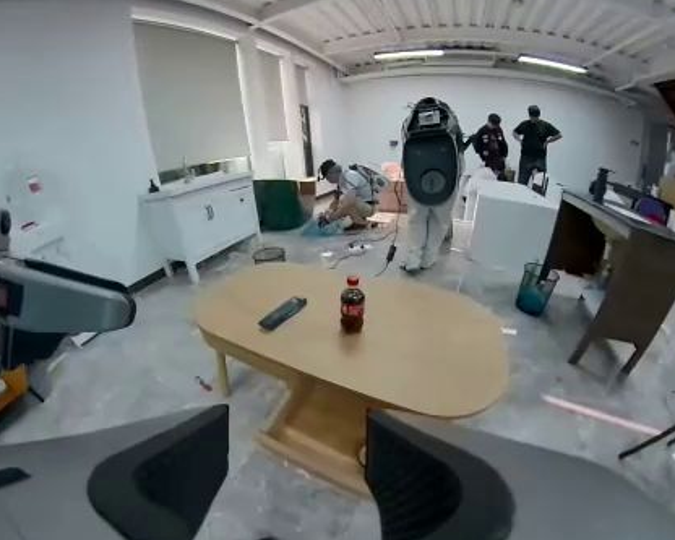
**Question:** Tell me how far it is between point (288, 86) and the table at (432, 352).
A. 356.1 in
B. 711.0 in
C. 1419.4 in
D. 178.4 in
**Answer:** D

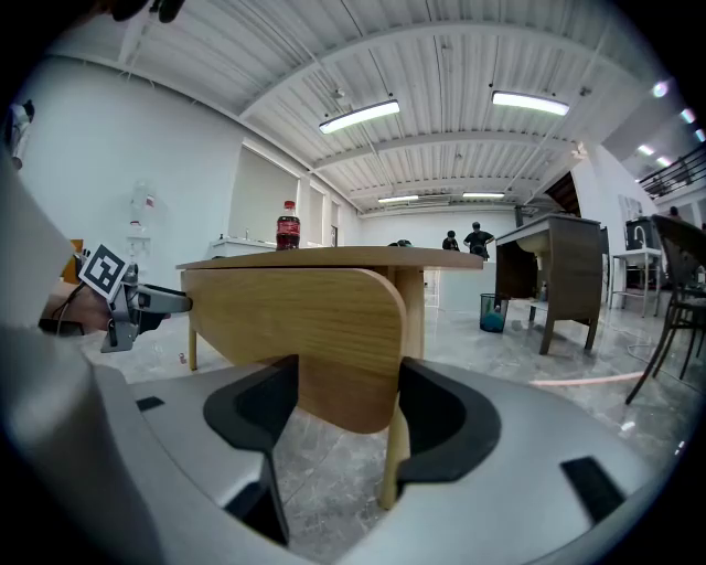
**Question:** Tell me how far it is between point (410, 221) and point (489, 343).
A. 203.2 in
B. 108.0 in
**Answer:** A

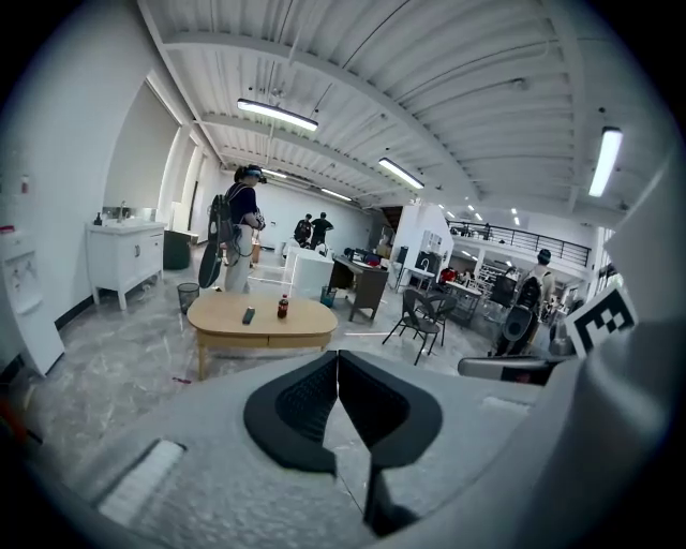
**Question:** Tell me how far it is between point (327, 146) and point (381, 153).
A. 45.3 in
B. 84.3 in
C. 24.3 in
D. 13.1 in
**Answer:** A

